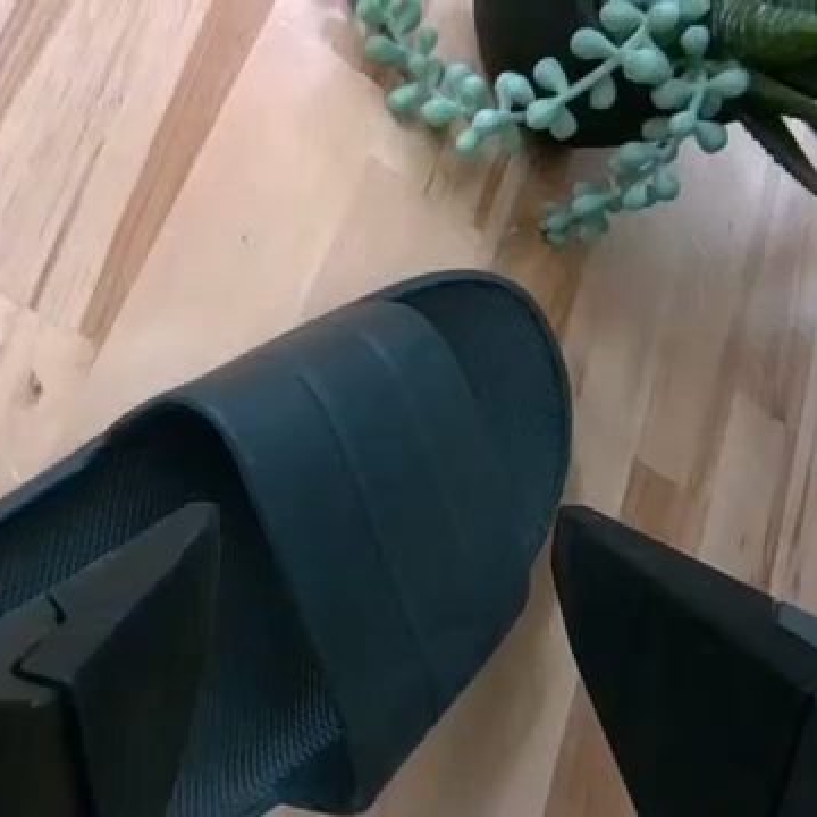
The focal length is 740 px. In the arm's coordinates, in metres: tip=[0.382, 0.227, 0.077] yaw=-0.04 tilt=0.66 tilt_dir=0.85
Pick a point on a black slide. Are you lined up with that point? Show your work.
Black slide: at (352, 491)
Going straight down, the gripper lands at: (297, 538)
Offset right in the image ~ 0.013 m
Offset up in the image ~ 0.010 m
Image right, in the arm's axes = (cos(yaw), sin(yaw)) = (cos(-0.04), sin(-0.04)) = (0.999, -0.040)
Image up, in the arm's axes = (-sin(yaw), cos(yaw)) = (0.040, 0.999)
Move = offset right * image right + offset up * image up = 0.013 * (0.999, -0.040) + 0.010 * (0.040, 0.999) = (0.013, 0.009) m
Target = tip + move = (0.382, 0.227) + (0.013, 0.009) = (0.395, 0.236) m
Distance to move = sqrt(0.013**2 + 0.009**2) = 0.016 m
Lined up (within 0.02 m)? 0.016 < 0.02, so yes
